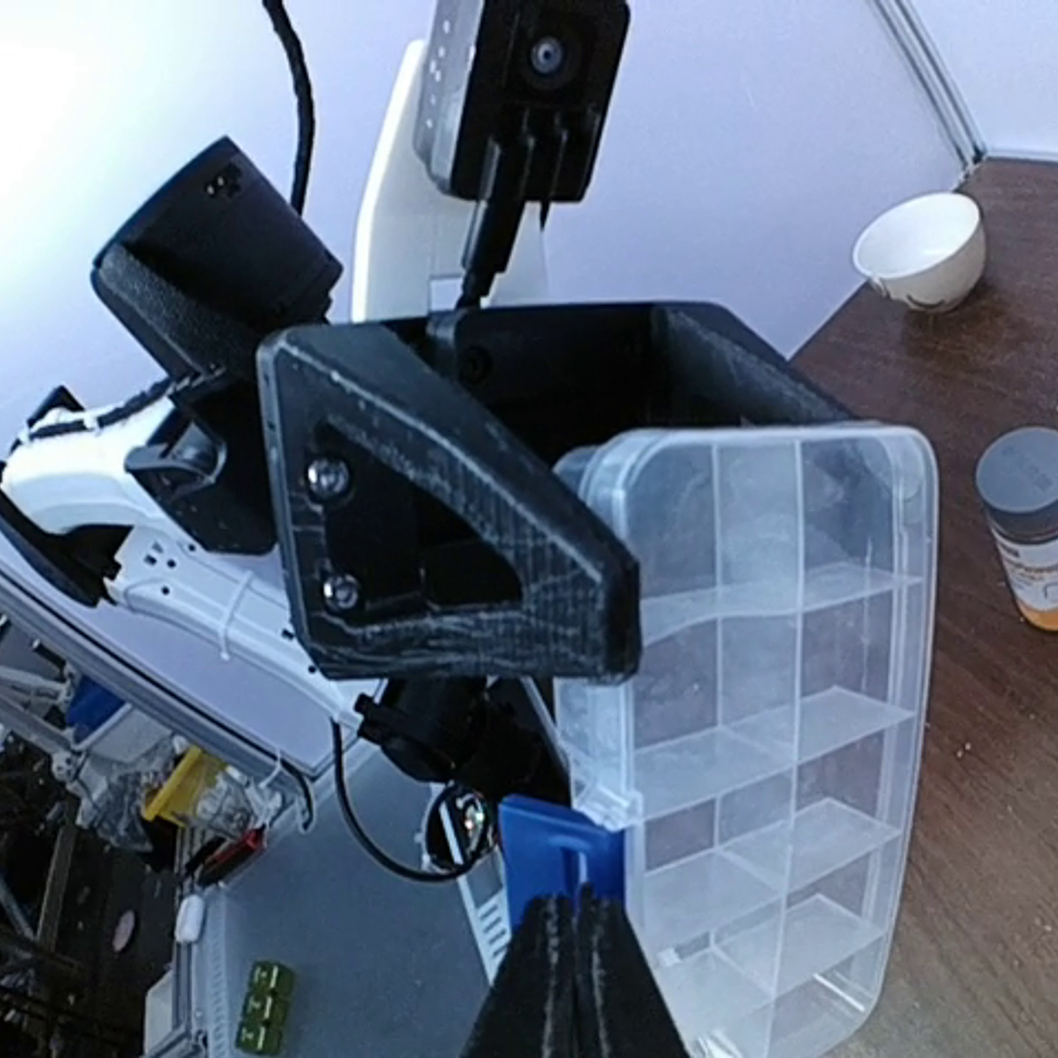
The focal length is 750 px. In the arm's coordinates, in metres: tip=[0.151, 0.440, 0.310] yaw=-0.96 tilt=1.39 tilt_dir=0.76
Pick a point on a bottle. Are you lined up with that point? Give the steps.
Bottle: pixel (1032, 490)
Spot straight below the gripper: (697, 974)
Gap right in the picture ≈ 0.122 m
Gap up in the picture ≈ 0.197 m
Picture right, in the arm's axes = (cos(yaw), sin(yaw)) = (cos(-0.96), sin(-0.96)) = (0.574, -0.819)
Picture up, in the arm's axes = (-sin(yaw), cos(yaw)) = (0.819, 0.574)
Move = gap right × picture right + gap up × picture up = 0.122 × (0.574, -0.819) + 0.197 × (0.819, 0.574) = (0.231, 0.013) m
Target = tip + move = (0.151, 0.440) + (0.231, 0.013) = (0.382, 0.453) m
Length of the move = √(0.231² + 0.013²) = 0.231 m
Lined up (within 0.02 m)? 0.231 ≥ 0.02, so no
